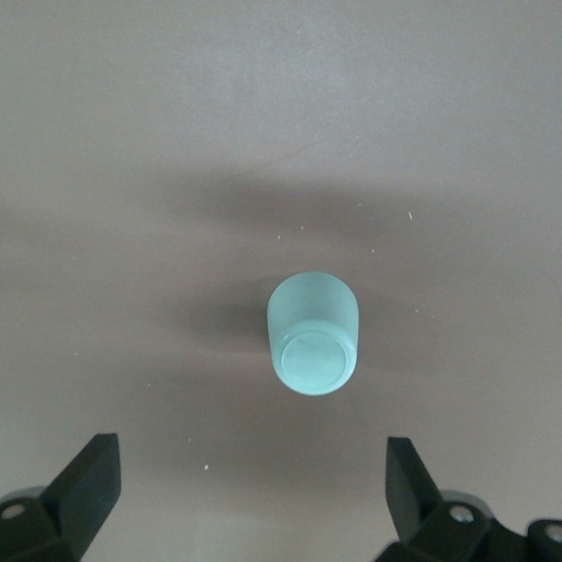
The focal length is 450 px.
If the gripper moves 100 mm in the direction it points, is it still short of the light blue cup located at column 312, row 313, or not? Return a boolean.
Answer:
True
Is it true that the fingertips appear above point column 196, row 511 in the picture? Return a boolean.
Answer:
True
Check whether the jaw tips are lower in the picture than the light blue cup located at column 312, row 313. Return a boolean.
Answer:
True
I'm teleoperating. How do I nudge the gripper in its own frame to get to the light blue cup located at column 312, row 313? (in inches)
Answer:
Right 1.1 in / up 0.9 in / forward 5.9 in
